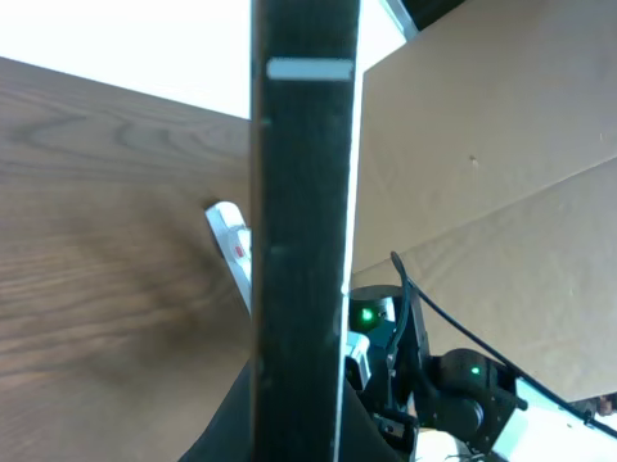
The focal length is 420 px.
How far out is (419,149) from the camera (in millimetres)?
909

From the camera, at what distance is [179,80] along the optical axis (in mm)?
657

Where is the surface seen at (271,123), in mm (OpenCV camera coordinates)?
(-4, -13, 50)

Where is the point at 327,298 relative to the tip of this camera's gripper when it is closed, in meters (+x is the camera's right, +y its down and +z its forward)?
(0.007, -0.025, -0.040)

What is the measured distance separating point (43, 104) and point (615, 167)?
91.5 cm

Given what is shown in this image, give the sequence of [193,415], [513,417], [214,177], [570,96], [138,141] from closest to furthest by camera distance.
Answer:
[513,417] < [193,415] < [138,141] < [214,177] < [570,96]

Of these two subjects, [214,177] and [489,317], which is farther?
[489,317]

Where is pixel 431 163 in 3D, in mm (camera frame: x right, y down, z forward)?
(262, -145, 903)

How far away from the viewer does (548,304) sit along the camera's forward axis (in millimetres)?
842

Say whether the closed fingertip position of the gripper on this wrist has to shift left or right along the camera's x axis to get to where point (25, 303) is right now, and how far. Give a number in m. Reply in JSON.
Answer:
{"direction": "left", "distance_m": 0.252}

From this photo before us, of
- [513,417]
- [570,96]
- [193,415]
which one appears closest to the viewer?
[513,417]

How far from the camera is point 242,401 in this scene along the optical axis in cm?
6.9

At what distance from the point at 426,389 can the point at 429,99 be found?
2.236 ft

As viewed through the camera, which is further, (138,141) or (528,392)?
(138,141)

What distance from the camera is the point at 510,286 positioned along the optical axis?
86.8 cm

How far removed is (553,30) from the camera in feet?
2.54

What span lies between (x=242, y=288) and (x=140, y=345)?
7.98 inches

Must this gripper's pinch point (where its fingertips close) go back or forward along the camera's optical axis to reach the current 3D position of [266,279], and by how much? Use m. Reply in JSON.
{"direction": "back", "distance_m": 0.041}

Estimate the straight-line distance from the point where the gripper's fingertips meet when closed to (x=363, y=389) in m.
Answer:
0.26

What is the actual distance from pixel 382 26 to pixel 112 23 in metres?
0.51

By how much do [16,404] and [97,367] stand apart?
0.250 ft

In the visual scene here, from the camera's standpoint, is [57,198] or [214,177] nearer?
[57,198]

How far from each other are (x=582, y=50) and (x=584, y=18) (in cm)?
5.4

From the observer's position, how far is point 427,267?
93.4cm

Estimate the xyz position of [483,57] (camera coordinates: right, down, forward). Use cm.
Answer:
(34.5, -34.4, 83.0)

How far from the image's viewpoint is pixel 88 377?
38.5 cm

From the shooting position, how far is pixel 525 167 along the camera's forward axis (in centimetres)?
82.9
